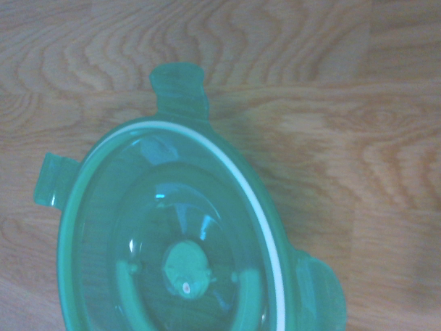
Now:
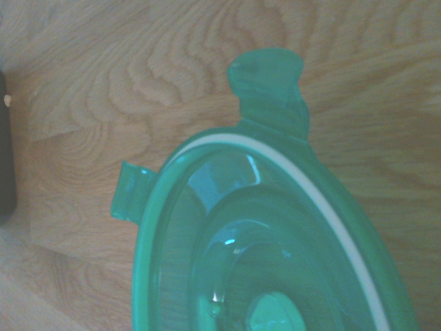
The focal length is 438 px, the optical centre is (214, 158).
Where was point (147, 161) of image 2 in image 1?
[75, 133]
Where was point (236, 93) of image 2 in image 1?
[158, 93]
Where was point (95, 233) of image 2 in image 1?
[15, 189]
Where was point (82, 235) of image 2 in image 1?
[0, 190]
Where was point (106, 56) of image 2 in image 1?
[42, 35]
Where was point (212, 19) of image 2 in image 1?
[145, 31]
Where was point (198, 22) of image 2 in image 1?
[134, 30]
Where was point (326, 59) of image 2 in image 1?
[225, 83]
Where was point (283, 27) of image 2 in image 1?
[199, 52]
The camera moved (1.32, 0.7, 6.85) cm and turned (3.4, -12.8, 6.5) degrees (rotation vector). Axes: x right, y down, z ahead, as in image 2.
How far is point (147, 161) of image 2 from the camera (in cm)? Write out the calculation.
In image 1: (75, 133)
Lens distortion: small
With the camera's turn undone = (75, 133) rotated by (-3.4, 12.8, -6.5) degrees = (177, 169)
Shift in x = 177 − 147 = 30 px
Pixels from centre = 177 − 214 = -37 px
Depth = (focal length × move right − pixels from centre × move ahead) / shift = (438 × 1.32 − (-37) × 6.85) / 30 = (578.16 − (-253.45)) / 30 = 831.61 / 30 = 27.7 cm
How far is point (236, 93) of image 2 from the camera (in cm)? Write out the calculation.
In image 1: (158, 93)
Lens distortion: small
With the camera's turn undone = (158, 93) rotated by (-3.4, 12.8, -6.5) degrees = (251, 121)
Shift in y = 121 − 93 = 28 px
Pixels from centre = 121 − 158 = -37 px
Depth = (focal length × move down − pixels from centre × move ahead) / shift = (438 × 0.7 − (-37) × 6.85) / 28 = (306.6 − (-253.45)) / 28 = 560.05 / 28 = 20.0 cm
